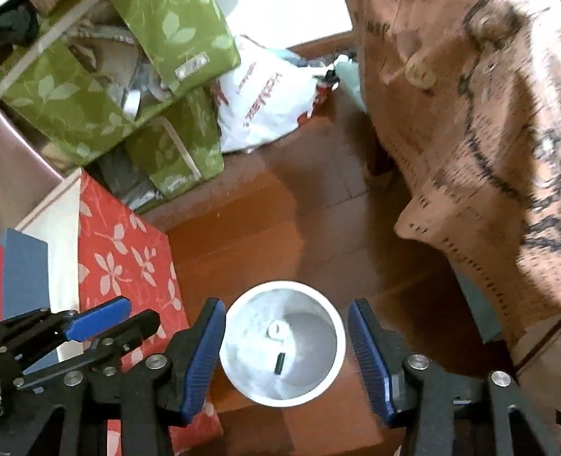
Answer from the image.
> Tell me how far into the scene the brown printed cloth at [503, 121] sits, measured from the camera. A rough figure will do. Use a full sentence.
The brown printed cloth at [503, 121] appears at a camera distance of 16 cm.
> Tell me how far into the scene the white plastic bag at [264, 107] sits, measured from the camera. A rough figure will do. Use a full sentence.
The white plastic bag at [264, 107] appears at a camera distance of 70 cm.
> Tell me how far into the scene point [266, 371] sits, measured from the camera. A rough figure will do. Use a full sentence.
Point [266, 371] appears at a camera distance of 51 cm.
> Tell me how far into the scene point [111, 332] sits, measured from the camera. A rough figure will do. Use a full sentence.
Point [111, 332] appears at a camera distance of 14 cm.
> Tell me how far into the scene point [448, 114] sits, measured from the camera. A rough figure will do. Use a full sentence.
Point [448, 114] appears at a camera distance of 23 cm.
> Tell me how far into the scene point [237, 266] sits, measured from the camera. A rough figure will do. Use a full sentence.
Point [237, 266] appears at a camera distance of 66 cm.
